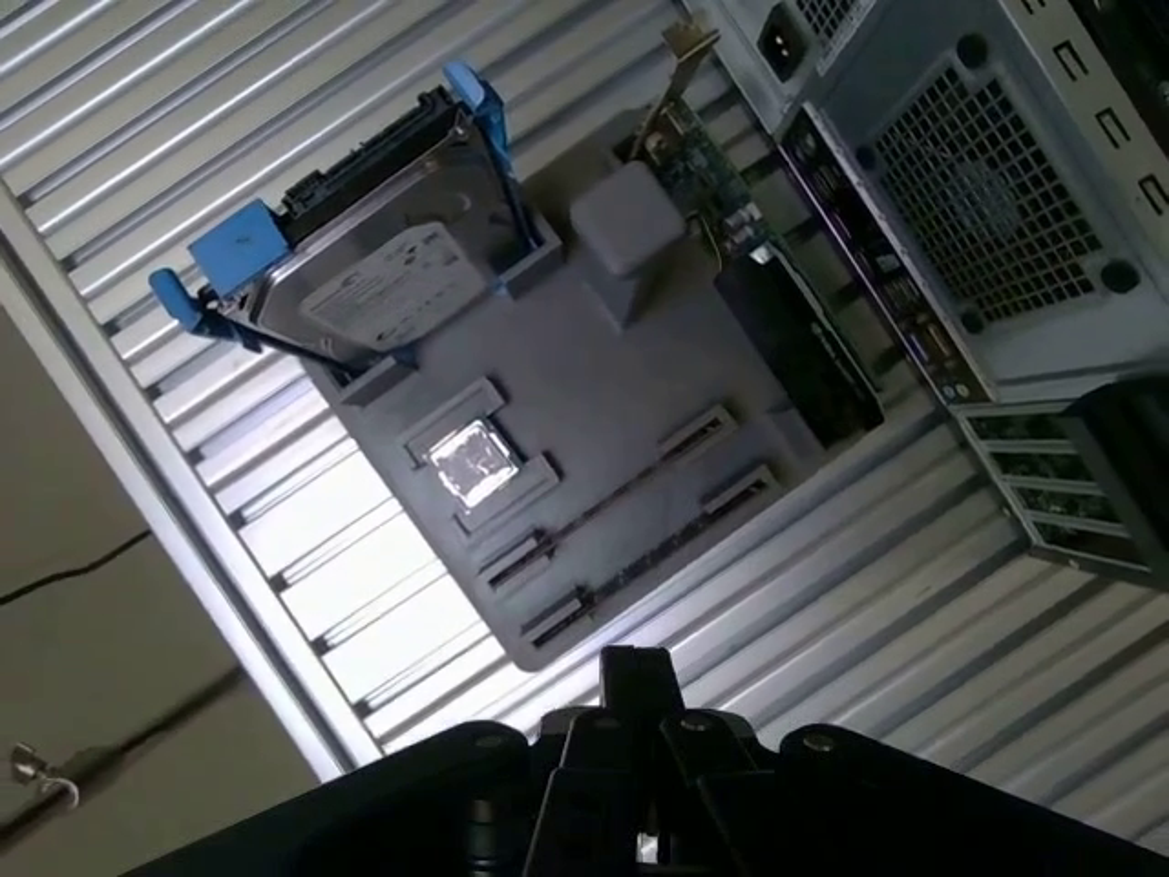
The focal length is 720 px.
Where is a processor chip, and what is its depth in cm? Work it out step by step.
Position in the image: (472, 461)
Edge pixels: (442, 484), (503, 441)
Apparent size = √((503 - 442)² + (484 - 441)²) = 75 px
Actual size ≈ 3.7 cm
Distance from the camera = focal length × actual size / apparent size = 720 × 3.7 / 75 = 35.5 cm
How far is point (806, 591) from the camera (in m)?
0.373
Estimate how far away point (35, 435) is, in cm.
118.0
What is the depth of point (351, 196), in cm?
21.8
